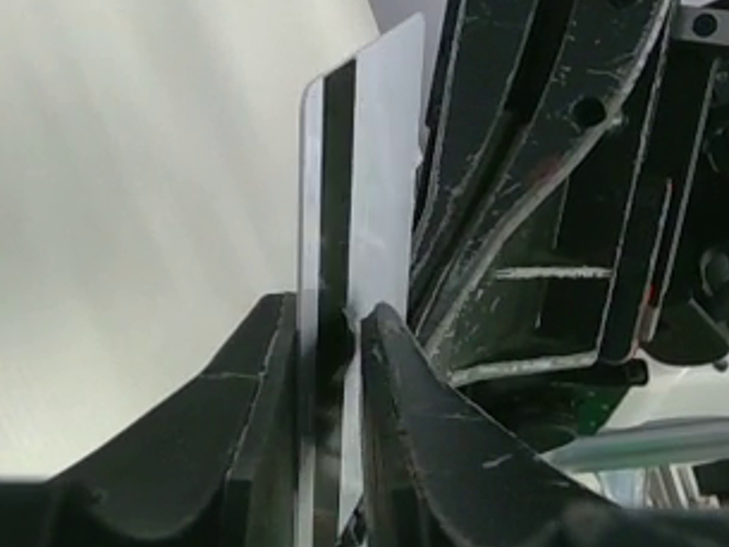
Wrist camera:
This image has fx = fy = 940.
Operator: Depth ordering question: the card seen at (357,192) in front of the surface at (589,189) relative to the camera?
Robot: Yep
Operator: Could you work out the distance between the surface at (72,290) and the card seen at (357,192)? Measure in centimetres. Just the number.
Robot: 23.4
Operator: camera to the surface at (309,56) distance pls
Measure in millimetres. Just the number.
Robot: 582
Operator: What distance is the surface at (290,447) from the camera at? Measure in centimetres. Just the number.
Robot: 13.4
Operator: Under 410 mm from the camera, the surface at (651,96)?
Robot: Yep
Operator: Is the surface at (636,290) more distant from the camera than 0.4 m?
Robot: Nope
